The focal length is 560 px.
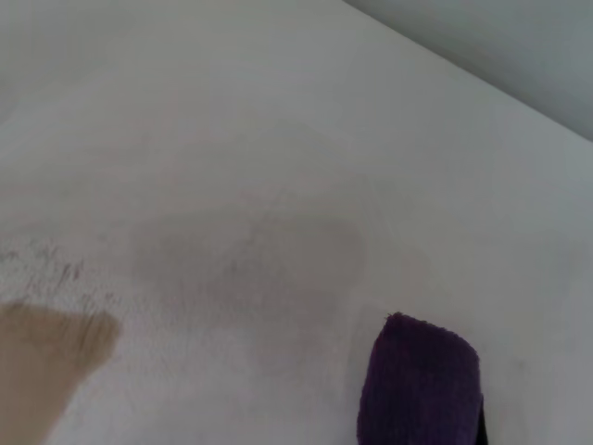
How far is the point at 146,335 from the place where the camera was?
0.791ft

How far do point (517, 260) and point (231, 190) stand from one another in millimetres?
149

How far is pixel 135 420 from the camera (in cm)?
22.2

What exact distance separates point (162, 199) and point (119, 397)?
0.097 meters

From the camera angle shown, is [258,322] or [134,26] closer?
[258,322]

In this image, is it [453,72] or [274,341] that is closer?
[274,341]

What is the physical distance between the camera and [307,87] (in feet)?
1.096

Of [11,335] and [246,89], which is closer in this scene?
[11,335]

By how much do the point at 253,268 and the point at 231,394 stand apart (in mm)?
59

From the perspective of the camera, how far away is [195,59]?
1.106 ft

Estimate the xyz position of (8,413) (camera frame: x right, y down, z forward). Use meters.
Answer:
(-0.114, 0.074, 0.219)

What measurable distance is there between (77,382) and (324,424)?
0.332ft

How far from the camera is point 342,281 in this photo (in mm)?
267

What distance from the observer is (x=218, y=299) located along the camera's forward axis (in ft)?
0.832

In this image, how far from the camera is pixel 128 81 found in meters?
0.322

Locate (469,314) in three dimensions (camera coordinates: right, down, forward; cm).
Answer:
(7.8, 4.3, 26.4)

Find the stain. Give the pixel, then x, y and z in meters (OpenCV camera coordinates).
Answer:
(45, 357), at (-0.105, 0.055, 0.232)

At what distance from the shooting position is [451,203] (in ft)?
0.979
